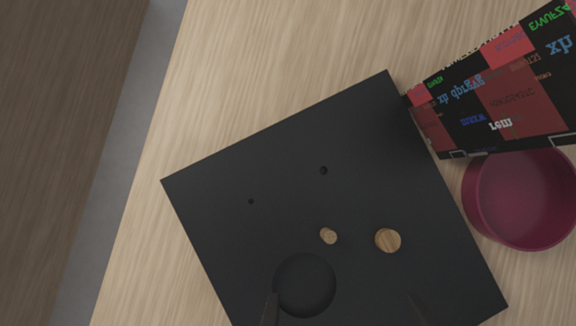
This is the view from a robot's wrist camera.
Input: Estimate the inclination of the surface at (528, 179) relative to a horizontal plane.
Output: about 0°
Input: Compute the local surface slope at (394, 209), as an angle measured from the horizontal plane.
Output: about 0°
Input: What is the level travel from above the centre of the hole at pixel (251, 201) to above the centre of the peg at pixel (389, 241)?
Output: about 4.3in
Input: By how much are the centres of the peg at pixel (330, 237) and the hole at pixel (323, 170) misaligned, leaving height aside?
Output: about 1.9in
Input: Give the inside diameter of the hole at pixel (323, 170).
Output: about 0.3in
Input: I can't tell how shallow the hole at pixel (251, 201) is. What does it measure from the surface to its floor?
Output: about 0.3in
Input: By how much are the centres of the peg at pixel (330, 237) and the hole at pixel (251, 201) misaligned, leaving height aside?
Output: about 2.5in
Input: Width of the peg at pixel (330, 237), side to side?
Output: about 0.4in
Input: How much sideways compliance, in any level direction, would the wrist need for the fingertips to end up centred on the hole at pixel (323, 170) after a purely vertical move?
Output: about 2.6in
